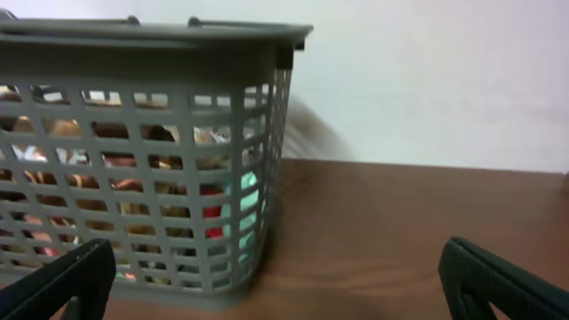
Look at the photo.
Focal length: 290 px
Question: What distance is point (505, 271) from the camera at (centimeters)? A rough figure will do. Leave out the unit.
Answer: 7

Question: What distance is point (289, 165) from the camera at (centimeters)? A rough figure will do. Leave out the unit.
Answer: 63

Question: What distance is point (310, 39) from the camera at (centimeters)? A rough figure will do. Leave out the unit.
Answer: 55

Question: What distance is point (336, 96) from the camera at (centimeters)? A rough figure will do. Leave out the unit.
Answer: 60

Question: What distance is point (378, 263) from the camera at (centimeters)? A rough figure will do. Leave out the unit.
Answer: 38

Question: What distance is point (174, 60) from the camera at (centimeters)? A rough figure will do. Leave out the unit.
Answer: 16

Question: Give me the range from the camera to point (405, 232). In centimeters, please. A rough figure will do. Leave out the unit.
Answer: 44

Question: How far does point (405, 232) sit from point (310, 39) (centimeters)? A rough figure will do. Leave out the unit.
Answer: 38

